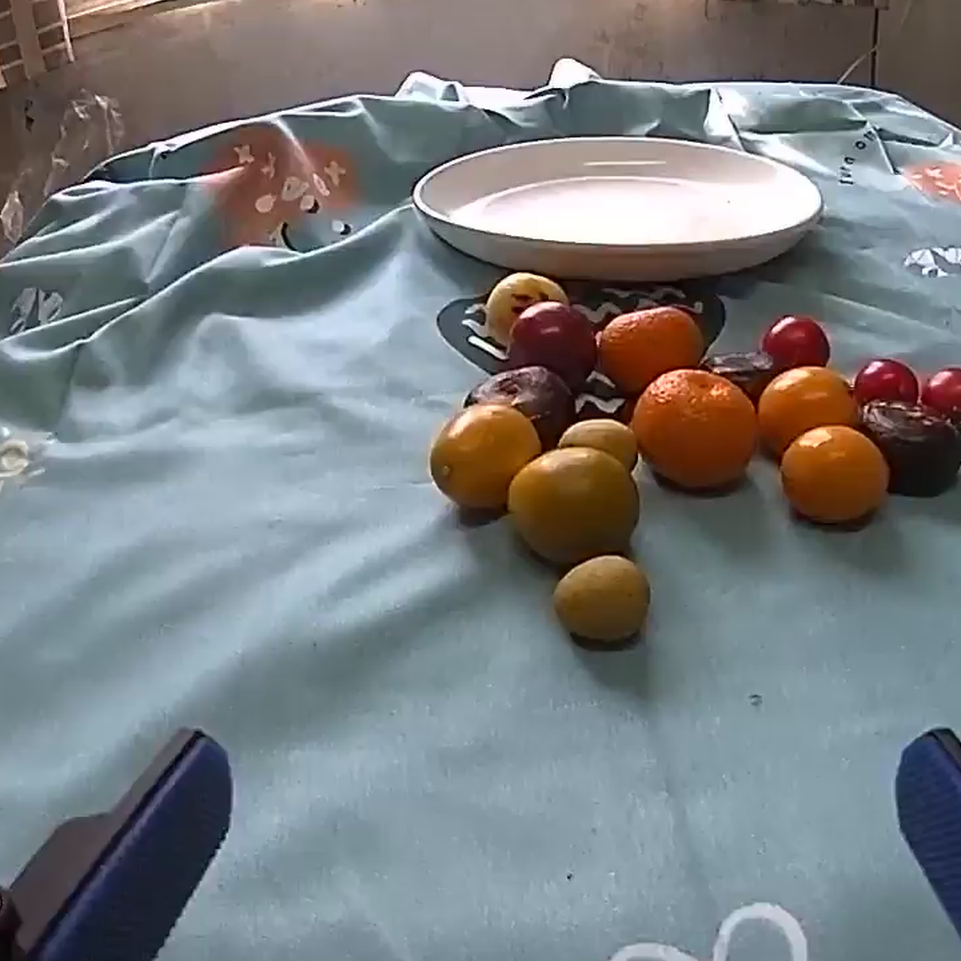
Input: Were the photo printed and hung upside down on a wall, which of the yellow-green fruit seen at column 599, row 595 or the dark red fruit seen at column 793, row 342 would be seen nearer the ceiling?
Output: the yellow-green fruit
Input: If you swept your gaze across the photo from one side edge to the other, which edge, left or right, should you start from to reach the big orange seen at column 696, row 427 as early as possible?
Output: right
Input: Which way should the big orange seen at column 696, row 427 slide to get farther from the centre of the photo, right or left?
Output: right
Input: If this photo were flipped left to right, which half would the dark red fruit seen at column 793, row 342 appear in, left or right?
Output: left
